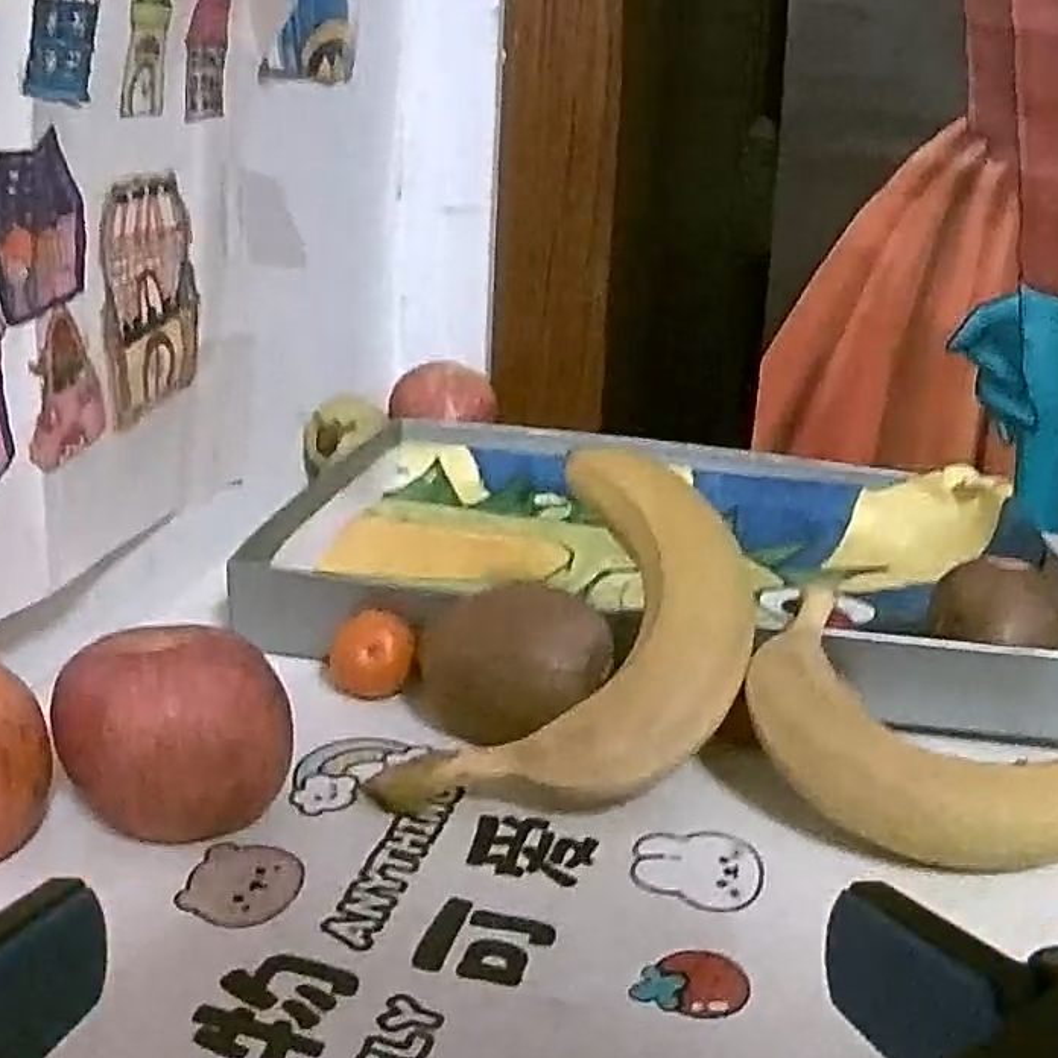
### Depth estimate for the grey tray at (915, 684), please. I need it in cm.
38.4 cm

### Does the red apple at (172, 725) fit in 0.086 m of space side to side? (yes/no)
Yes

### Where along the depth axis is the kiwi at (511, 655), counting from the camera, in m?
0.367 m

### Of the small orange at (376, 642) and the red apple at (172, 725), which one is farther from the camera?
The small orange

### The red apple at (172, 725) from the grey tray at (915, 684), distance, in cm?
25.7 cm

